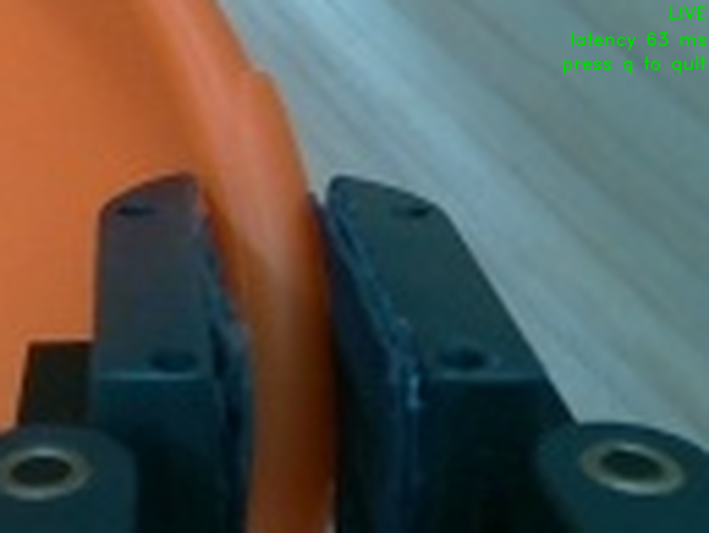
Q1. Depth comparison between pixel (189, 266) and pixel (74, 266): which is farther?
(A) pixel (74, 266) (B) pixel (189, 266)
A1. (A) pixel (74, 266)

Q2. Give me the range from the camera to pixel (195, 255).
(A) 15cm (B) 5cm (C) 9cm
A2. (C) 9cm

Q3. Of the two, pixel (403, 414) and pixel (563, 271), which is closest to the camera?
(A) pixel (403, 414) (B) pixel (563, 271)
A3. (A) pixel (403, 414)

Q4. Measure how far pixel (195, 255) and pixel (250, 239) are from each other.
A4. 1cm

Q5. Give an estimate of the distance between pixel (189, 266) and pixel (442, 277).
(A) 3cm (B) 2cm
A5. (B) 2cm

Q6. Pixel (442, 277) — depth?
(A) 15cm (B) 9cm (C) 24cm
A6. (B) 9cm

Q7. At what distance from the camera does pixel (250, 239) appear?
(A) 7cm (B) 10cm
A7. (B) 10cm

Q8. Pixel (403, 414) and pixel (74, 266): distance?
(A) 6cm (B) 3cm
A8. (A) 6cm

